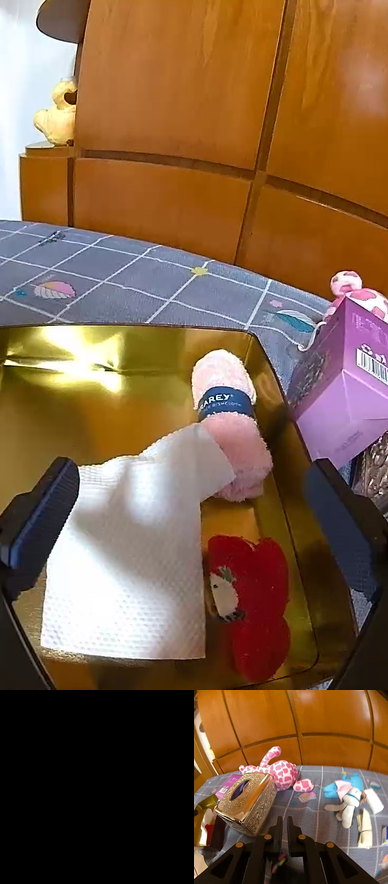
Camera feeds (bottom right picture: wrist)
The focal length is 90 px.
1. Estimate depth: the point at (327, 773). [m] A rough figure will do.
Looks like 0.38 m.
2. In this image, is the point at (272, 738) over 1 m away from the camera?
no
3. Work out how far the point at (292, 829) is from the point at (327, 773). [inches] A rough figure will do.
Approximately 13 in.
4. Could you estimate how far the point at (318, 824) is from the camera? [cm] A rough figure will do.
22 cm, roughly.
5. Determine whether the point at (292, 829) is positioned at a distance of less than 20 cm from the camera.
yes
